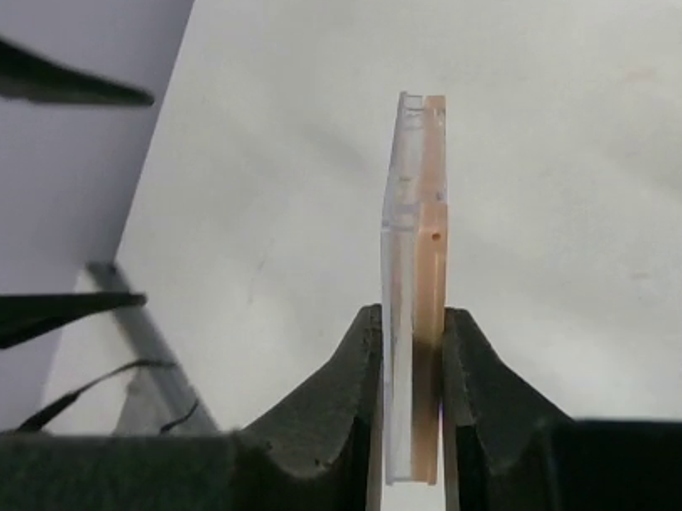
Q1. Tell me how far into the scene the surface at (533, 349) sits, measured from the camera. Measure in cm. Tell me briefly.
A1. The surface at (533, 349) is at a depth of 34.2 cm.

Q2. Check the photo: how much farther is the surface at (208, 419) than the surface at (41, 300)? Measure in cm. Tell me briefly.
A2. With the surface at (41, 300) set to zero depth, the surface at (208, 419) sits at 30.3 cm.

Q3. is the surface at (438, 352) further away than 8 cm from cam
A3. Yes

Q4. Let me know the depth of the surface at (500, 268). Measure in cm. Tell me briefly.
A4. The z-distance from the camera to the surface at (500, 268) is 36.1 cm.

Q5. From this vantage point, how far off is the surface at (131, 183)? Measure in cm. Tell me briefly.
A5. The surface at (131, 183) is at a depth of 79.1 cm.

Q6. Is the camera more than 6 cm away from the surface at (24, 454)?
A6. No

